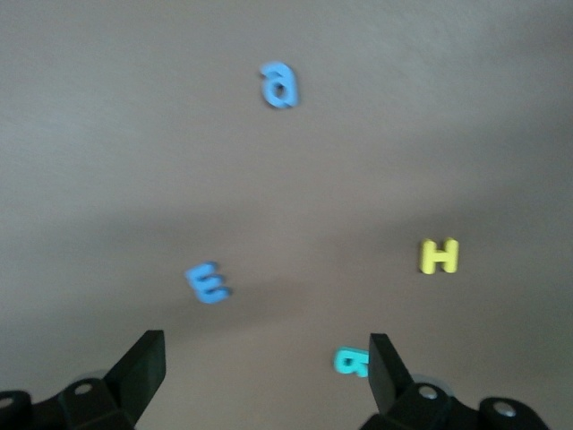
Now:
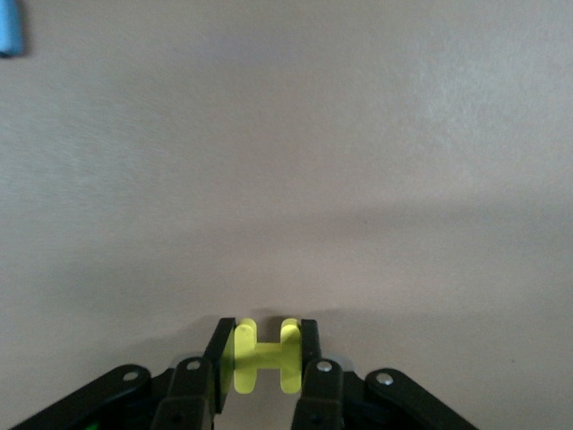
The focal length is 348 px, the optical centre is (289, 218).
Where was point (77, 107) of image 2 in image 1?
[330, 132]
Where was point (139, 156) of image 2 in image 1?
[365, 156]
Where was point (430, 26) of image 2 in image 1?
[530, 66]
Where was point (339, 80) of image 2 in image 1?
[477, 103]
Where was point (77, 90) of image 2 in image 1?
[330, 123]
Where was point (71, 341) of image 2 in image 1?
[328, 261]
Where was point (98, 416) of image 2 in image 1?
on the gripper
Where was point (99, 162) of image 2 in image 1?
[343, 162]
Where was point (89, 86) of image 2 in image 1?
[337, 119]
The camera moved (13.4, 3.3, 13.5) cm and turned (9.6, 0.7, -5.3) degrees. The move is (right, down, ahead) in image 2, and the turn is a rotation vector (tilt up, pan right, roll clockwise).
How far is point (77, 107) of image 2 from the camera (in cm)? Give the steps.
In image 1: (330, 132)
Lens distortion: small
Corrected for the turn = (330, 132) rotated by (-9.6, -0.7, 5.3) degrees = (330, 196)
Parallax in x = 330 - 77 = 253 px
Pixels from centre = 330 - 289 = 41 px
Depth = (focal length × move right - pixels from centre × move ahead) / parallax = (348 × 13.4 - 41 × 13.5) / 253 = (4663.2 - 553.5) / 253 = 4109.7 / 253 = 16.2 cm
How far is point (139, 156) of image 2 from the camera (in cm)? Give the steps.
In image 1: (365, 156)
Lens distortion: small
Corrected for the turn = (365, 156) rotated by (-9.6, -0.7, 5.3) degrees = (362, 222)
Parallax in x = 362 - 139 = 223 px
Pixels from centre = 362 - 289 = 73 px
Depth = (focal length × move right - pixels from centre × move ahead) / parallax = (348 × 13.4 - 73 × 13.5) / 223 = (4663.2 - 985.5) / 223 = 3677.7 / 223 = 16.5 cm
